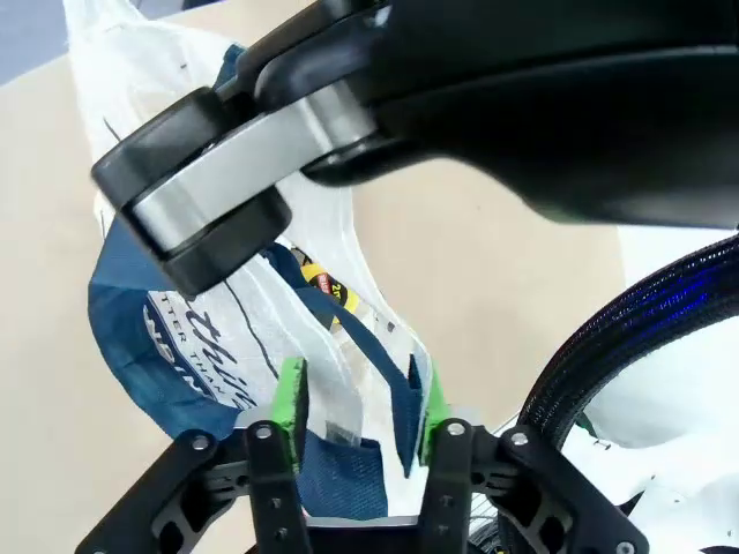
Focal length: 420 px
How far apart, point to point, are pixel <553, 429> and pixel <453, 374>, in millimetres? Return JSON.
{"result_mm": 393}
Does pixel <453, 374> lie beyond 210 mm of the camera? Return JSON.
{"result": true}
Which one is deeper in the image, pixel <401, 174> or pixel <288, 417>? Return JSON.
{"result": "pixel <401, 174>"}
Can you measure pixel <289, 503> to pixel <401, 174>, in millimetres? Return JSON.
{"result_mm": 393}
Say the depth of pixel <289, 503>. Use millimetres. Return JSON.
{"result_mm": 80}
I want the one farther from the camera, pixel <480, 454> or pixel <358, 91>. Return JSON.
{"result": "pixel <480, 454>"}
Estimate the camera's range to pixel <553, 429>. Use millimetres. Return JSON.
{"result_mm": 107}
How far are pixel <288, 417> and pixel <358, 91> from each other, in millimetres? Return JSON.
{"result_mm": 90}
